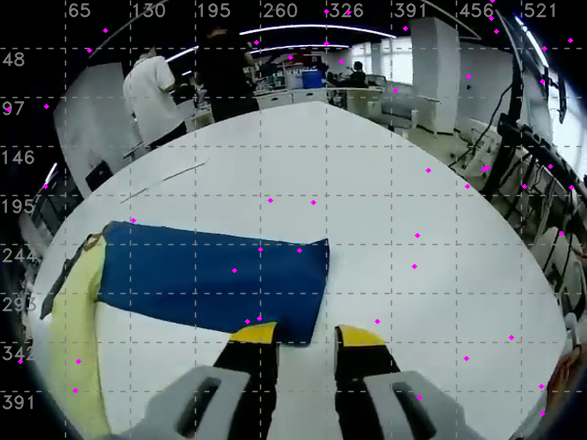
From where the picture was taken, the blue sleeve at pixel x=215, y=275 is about sixteen centimetres away.
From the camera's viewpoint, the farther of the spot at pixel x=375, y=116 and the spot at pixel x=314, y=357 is the spot at pixel x=375, y=116.
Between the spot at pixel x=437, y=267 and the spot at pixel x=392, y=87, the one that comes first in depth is the spot at pixel x=437, y=267.
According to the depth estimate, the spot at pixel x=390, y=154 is thirty centimetres from the camera.
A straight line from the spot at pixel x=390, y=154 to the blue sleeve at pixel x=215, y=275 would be thirty-three centimetres long.
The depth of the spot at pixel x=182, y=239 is twenty centimetres.
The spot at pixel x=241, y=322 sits thirteen centimetres from the camera.
